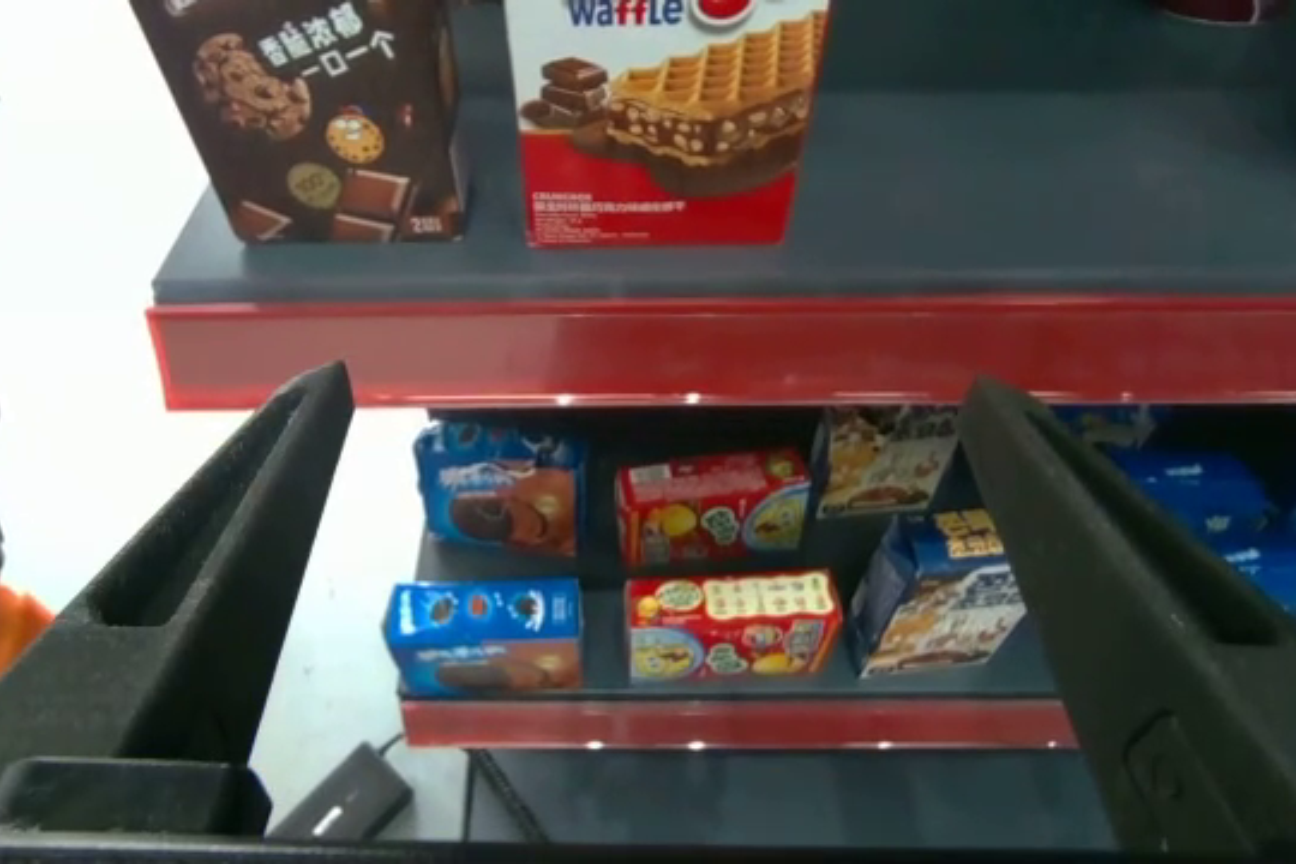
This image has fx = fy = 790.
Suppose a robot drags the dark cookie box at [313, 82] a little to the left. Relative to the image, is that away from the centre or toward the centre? away from the centre
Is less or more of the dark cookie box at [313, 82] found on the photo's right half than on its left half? less
